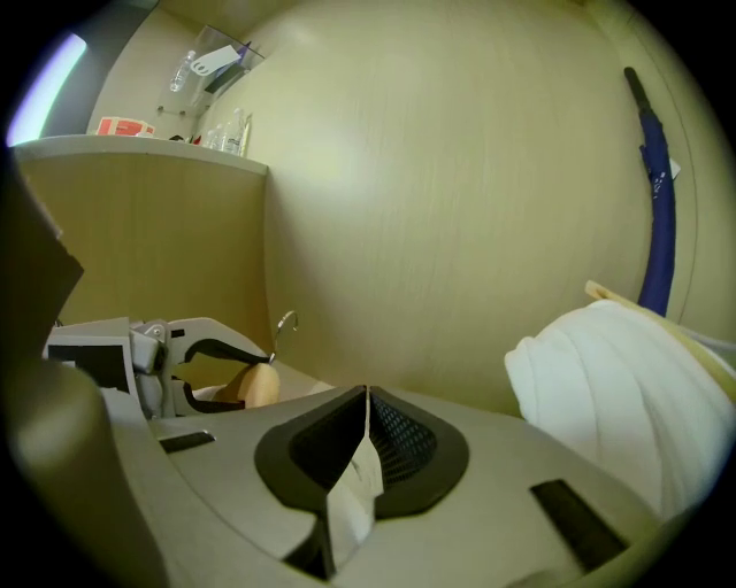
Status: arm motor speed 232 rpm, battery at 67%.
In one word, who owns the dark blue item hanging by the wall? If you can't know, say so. Unknown
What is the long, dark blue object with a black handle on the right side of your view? It is a folded umbrella.
Tell me if the hook at column 285, row 323 is beyond 40 inches from the camera. Write 1 for yes and 0 for no. 0
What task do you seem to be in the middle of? Handling a clothes hanger, perhaps hanging clothes.
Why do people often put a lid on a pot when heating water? A lid traps heat and steam, so the water boils faster.
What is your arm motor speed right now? 232 rpm
